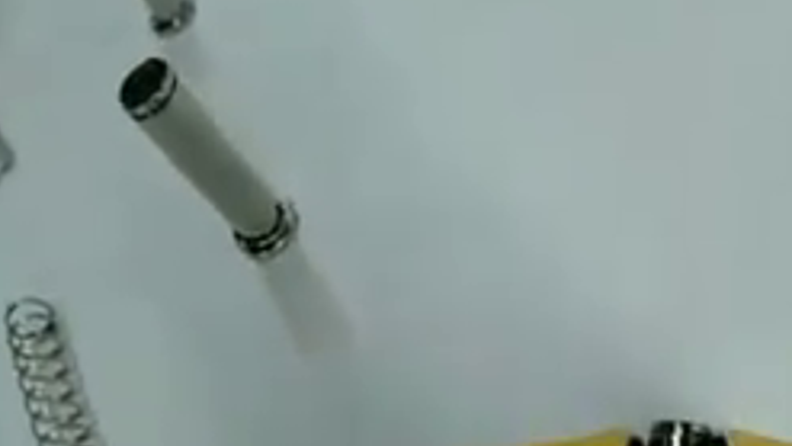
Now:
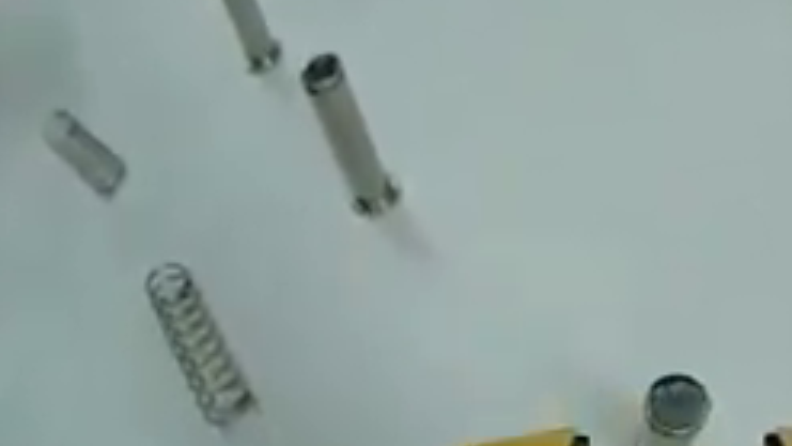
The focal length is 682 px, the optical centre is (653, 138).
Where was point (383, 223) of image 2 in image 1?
[270, 264]
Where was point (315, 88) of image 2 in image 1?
[142, 112]
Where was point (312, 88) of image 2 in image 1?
[139, 112]
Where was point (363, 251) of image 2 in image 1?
[244, 300]
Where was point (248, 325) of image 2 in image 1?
[114, 378]
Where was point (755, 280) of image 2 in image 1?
[753, 400]
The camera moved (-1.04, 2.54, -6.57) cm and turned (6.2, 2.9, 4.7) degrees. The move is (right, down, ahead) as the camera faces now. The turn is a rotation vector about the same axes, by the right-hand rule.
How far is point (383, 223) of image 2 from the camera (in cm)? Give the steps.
In image 1: (270, 264)
Lens distortion: too large to triangulate
Estimated depth ≈ 19.6 cm
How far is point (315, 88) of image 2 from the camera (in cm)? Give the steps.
In image 1: (142, 112)
Lens distortion: too large to triangulate
Estimated depth ≈ 15.6 cm
